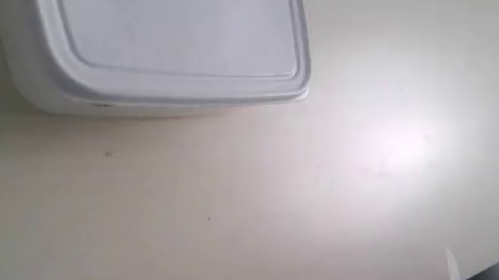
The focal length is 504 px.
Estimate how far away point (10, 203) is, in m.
0.271
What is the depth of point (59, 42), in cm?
22.8
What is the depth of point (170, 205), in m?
0.335
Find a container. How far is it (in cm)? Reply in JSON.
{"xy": [158, 41], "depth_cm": 26.7}
